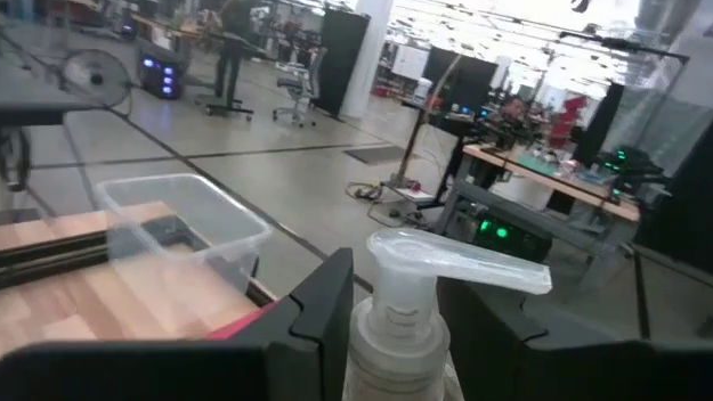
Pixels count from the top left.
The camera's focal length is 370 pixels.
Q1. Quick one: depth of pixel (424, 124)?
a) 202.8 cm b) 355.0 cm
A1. b

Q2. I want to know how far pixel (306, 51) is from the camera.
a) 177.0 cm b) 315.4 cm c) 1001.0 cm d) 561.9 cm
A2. d

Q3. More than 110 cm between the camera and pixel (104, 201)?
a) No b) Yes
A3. a

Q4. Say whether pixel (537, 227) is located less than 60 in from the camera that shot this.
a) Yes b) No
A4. b

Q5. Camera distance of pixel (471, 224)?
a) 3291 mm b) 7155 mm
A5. a

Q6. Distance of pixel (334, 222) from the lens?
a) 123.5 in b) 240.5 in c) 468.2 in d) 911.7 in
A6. a

